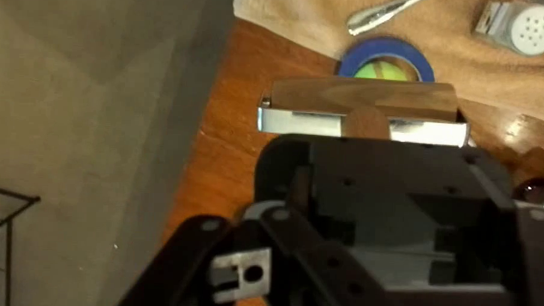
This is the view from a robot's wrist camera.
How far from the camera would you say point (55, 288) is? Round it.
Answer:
5 ft
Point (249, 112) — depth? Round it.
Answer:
2 ft
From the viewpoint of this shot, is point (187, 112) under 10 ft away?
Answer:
yes
